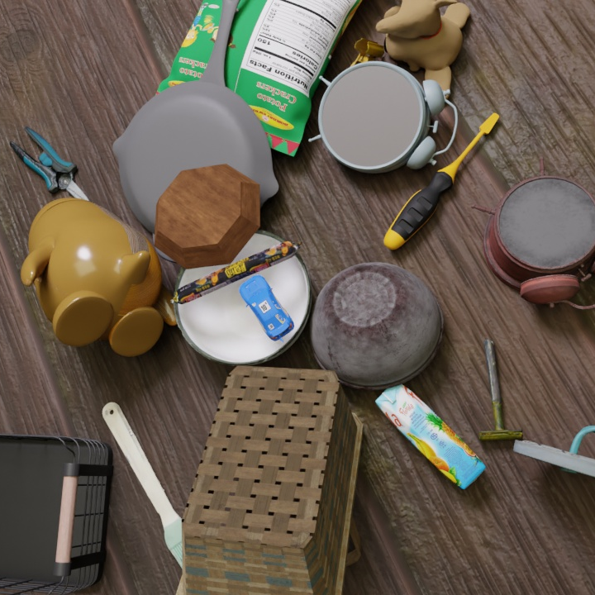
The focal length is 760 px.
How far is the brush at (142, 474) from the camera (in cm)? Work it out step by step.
Edges: (104, 404), (183, 563)
True size across the line of sight ≈ 20.1 cm
Size in pixels = √((183 - 104)² + (563 - 404)²) = 178 px
Distance from the camera = focal length · true size / size in pixels = 760 · 20.1 / 178 = 85.8 cm
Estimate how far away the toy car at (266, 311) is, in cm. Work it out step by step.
Edges: (246, 279), (285, 335)
True size across the line of sight ≈ 6.9 cm
Size in pixels = √((285 - 246)² + (335 - 279)²) = 68 px
Distance from the camera = focal length · true size / size in pixels = 760 · 6.9 / 68 = 77.1 cm
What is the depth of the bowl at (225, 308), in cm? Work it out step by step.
Edges: (173, 305), (311, 305)
True size across the line of sight ≈ 15.4 cm
Size in pixels = 311 - 173 = 138 px
Distance from the camera = focal length · true size / size in pixels = 760 · 15.4 / 138 = 84.8 cm
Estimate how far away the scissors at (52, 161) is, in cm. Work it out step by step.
Edges: (24, 129), (89, 200)
True size across the line of sight ≈ 12.5 cm
Size in pixels = √((89 - 24)² + (200 - 129)²) = 96 px
Distance from the camera = focal length · true size / size in pixels = 760 · 12.5 / 96 = 99.0 cm
